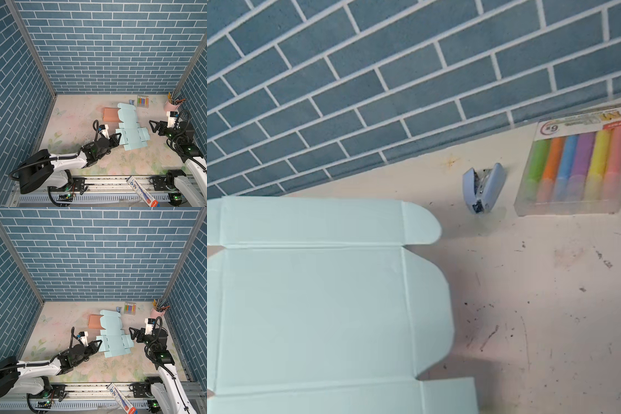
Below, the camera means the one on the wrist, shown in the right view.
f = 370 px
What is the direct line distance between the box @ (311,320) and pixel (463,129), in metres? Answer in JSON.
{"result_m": 0.434}
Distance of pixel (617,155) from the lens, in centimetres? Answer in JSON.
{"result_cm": 41.3}
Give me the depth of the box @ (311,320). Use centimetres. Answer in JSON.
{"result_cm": 25.3}
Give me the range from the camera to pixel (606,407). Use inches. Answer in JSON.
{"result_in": 10.8}
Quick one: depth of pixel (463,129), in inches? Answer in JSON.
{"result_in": 24.3}
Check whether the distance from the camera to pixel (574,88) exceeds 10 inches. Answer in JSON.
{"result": true}
